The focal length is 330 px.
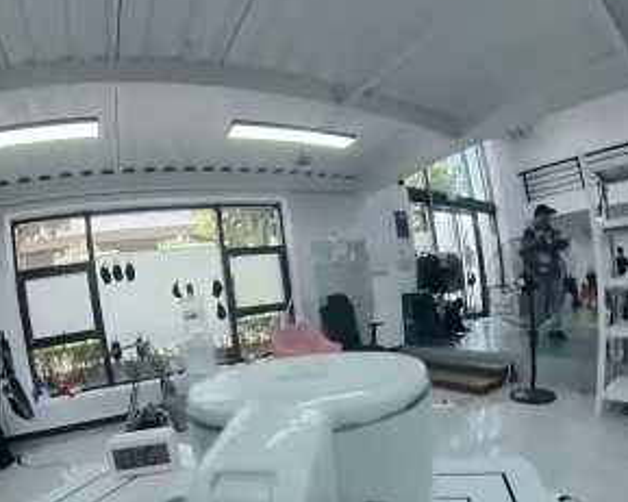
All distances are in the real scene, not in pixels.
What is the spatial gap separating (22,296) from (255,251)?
2.98 meters

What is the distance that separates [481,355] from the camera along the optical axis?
3236mm

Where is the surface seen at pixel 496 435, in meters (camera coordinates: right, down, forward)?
(1.322, 1.199, 1.914)

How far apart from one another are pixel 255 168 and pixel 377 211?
2.03 m

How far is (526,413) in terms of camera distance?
7.157ft

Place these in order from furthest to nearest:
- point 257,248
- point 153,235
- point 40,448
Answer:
point 257,248
point 153,235
point 40,448

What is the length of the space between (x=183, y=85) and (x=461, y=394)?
3.42 meters

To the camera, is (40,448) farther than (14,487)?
Yes

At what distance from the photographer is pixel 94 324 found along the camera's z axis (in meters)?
3.33

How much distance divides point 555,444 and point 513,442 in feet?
0.92

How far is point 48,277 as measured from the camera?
3.19 metres

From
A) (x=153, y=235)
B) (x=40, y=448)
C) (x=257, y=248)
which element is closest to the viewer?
(x=40, y=448)

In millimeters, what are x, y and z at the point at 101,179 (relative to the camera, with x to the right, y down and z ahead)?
(-2371, -938, 3414)

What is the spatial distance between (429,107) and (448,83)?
42.0 cm

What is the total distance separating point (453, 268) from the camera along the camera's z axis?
17.520 ft

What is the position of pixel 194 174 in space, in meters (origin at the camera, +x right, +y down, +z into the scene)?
(-1.421, -0.970, 3.953)

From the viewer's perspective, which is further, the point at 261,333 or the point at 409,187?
the point at 409,187

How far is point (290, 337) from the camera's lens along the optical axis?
3536 mm

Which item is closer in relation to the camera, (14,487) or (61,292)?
(14,487)

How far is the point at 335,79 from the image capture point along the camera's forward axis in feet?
9.03

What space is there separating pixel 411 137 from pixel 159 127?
9.090 feet

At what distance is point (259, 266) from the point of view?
447.7cm

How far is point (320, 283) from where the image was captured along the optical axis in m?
4.07
